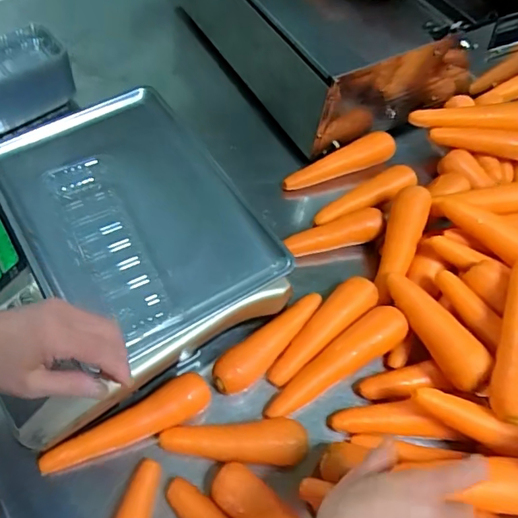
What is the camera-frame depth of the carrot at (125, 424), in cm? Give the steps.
Opposite edges: (40, 473), (205, 380)
Real span across the line of sight ≈ 19.7 cm
Span in the image = √((205 - 40)² + (473 - 380)²) = 189 px
Focal length ≈ 500 px
Distance = focal length × real span / span in the image = 500 × 19.7 / 189 = 52.1 cm
